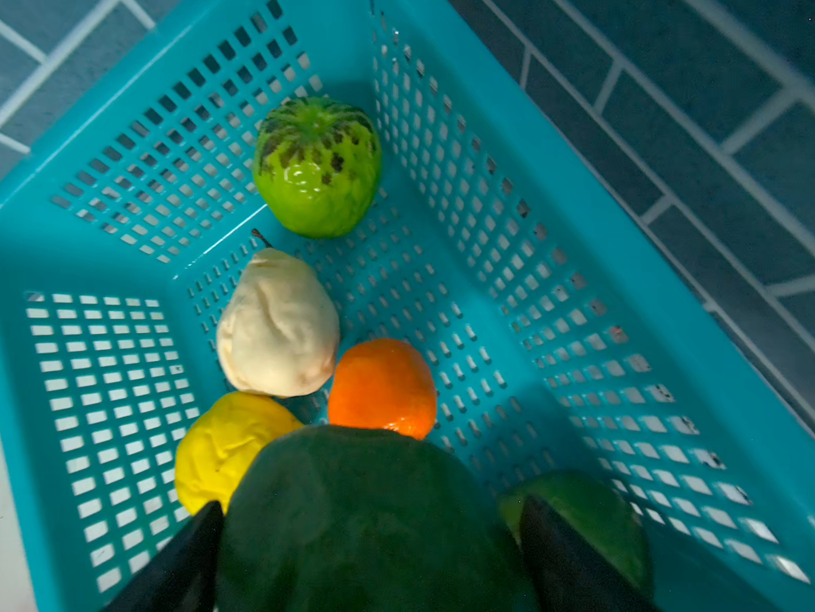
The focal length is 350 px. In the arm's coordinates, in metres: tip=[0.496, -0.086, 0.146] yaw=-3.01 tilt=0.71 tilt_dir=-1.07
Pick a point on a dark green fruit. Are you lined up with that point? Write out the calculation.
Dark green fruit: at (346, 533)
Going straight down, the gripper lands at: (363, 514)
Error right in the image: about 0.005 m (measured in the arm's xy plane; from this camera angle, the point appears left of the landing spot)
Error up in the image: about 0.006 m (measured in the arm's xy plane; from this camera angle, the point appears below the landing spot)
Image right, in the arm's axes = (cos(yaw), sin(yaw)) = (cos(-3.01), sin(-3.01)) = (-0.991, -0.131)
Image up, in the arm's axes = (-sin(yaw), cos(yaw)) = (0.131, -0.991)
Move = error right * image right + error up * image up = 0.005 * (-0.991, -0.131) + 0.006 * (0.131, -0.991) = (-0.004, -0.007) m
New position = tip + move = (0.496, -0.086) + (-0.004, -0.007) = (0.492, -0.093) m
Distance to move = sqrt((-0.004)^2 + (-0.007)^2) = 0.008 m
Lined up (within 0.02 m)? 0.008 < 0.02, so yes
